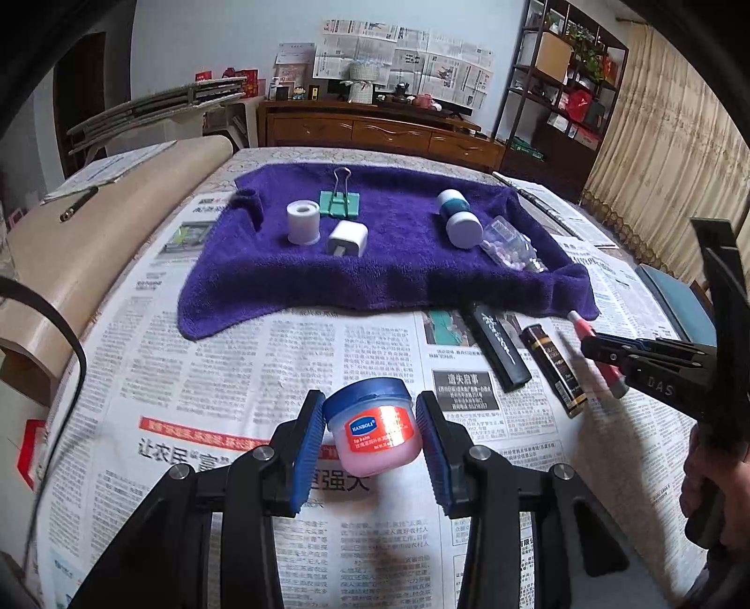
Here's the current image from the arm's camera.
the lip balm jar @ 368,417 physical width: 3.2cm
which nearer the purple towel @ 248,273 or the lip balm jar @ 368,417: the lip balm jar
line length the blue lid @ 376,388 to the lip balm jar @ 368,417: 1.2cm
